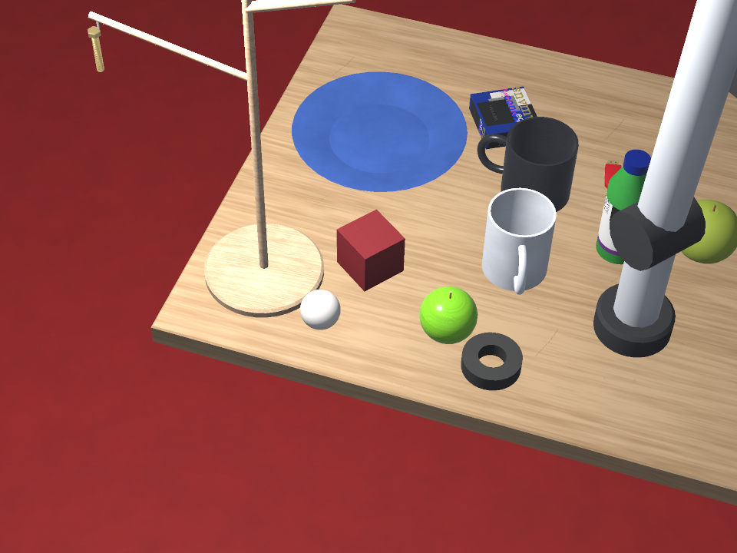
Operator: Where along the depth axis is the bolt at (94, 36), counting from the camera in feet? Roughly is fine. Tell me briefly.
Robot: The depth of the bolt at (94, 36) is 5 ft.
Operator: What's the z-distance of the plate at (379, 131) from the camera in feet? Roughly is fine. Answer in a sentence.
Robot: The z-distance from the camera to the plate at (379, 131) is 6 ft.
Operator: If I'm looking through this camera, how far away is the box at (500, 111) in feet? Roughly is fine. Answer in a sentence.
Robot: The distance between the lens and the box at (500, 111) is 6 ft.
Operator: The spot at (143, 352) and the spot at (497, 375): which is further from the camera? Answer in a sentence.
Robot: Comparing the spot at (497, 375) and the spot at (143, 352), the more distant object is the spot at (143, 352).
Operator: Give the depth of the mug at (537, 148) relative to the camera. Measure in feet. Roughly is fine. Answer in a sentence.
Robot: Measured from the camera, the mug at (537, 148) is 6 ft away.
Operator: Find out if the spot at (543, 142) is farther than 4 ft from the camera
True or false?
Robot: true
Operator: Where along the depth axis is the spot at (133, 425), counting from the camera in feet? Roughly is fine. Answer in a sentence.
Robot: Seen from the camera, the spot at (133, 425) lies at a depth of 8 ft.
